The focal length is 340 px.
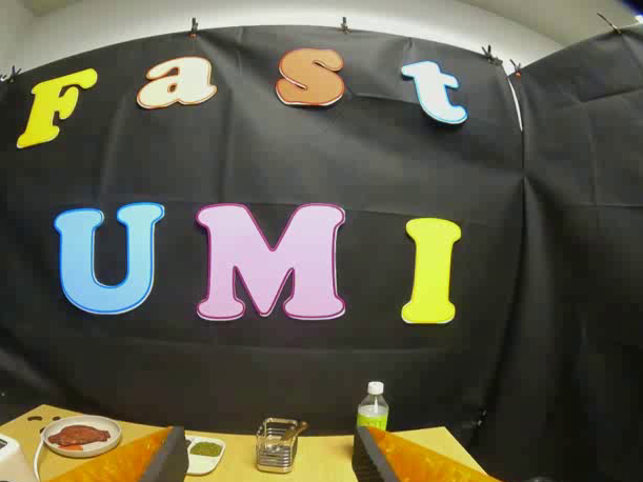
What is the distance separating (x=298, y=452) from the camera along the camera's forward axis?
63.2 cm

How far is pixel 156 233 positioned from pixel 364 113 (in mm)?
683

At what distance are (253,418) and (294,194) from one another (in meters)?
0.675

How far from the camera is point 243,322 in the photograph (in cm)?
80.6

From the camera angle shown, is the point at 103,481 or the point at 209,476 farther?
the point at 209,476

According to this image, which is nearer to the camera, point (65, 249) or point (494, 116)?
point (65, 249)

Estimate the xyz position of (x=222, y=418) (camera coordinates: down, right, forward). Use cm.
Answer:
(52.7, -25.1, 76.1)

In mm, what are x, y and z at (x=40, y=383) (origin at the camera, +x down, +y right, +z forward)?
(479, -874, 721)

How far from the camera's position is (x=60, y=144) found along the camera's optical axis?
2.704ft

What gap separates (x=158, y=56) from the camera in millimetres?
899

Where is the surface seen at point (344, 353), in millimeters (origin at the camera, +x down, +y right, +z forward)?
(319, 63, 823)

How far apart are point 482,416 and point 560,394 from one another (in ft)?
0.924

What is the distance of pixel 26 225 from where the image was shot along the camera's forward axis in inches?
30.55

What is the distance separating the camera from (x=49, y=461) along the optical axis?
41.2 cm

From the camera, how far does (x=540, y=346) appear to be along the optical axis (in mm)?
788

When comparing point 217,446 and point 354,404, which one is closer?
point 217,446

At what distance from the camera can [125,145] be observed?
2.763ft

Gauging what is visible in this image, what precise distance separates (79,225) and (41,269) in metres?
0.204

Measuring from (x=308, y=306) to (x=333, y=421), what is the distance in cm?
36.4

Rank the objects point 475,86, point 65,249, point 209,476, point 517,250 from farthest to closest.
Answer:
point 475,86 → point 517,250 → point 65,249 → point 209,476

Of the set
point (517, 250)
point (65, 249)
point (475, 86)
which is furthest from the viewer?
point (475, 86)

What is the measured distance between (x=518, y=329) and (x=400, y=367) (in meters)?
0.386

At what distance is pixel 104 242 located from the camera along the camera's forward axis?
79.5 cm
